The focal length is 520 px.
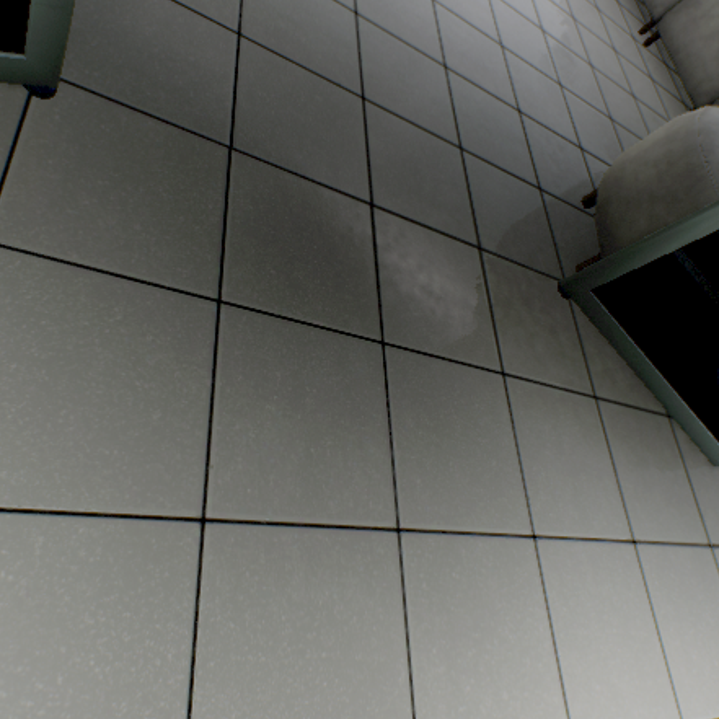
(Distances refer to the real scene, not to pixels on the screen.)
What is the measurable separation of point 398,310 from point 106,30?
1.13 metres

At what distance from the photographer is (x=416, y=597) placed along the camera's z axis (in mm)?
1287

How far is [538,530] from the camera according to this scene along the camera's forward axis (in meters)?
1.62

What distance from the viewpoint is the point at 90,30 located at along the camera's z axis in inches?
50.0

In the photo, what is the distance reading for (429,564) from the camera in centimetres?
134

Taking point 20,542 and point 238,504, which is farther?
point 238,504

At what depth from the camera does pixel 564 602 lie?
1583 millimetres

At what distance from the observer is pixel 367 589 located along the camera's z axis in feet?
3.99

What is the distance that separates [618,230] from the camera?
7.12ft

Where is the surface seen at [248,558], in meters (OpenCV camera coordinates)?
(-0.23, 0.40, 1.07)

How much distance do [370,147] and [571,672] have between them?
1682mm

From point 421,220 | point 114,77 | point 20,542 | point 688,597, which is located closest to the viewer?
point 20,542

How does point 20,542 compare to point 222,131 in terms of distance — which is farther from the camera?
point 222,131

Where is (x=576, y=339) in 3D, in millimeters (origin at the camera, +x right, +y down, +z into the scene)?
(837, -86, 2147)

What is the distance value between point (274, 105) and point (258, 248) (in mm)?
565

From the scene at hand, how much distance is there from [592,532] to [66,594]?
1.53 meters

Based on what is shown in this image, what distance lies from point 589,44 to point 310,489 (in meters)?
3.98

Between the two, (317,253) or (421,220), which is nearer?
(317,253)

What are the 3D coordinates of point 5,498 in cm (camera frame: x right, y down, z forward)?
(-61, 24, 85)

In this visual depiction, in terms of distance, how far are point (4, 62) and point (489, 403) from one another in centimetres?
156

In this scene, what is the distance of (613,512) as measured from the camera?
1.88 meters

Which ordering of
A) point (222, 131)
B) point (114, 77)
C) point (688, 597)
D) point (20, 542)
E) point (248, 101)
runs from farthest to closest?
point (688, 597), point (248, 101), point (222, 131), point (114, 77), point (20, 542)

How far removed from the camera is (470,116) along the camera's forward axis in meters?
2.32
